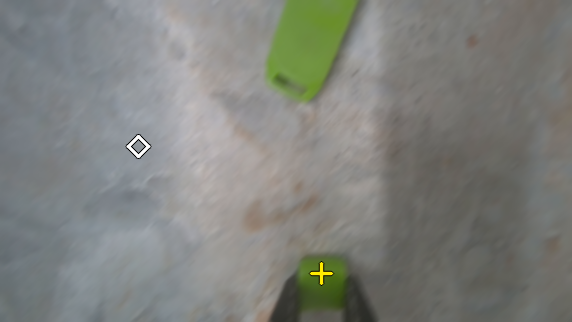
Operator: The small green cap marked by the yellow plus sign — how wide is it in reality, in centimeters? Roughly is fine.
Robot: approximately 2 centimetres
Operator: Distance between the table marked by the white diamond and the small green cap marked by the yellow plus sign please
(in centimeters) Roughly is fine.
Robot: approximately 8 centimetres
